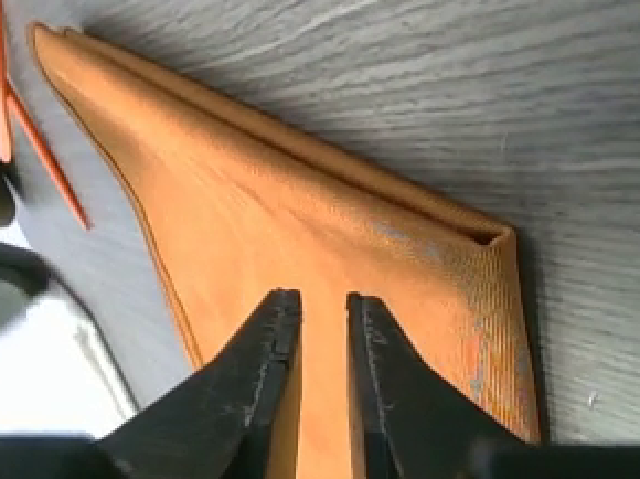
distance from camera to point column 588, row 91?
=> around 12.0 cm
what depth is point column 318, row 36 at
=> around 17.6 cm
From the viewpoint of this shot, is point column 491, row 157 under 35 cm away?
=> yep
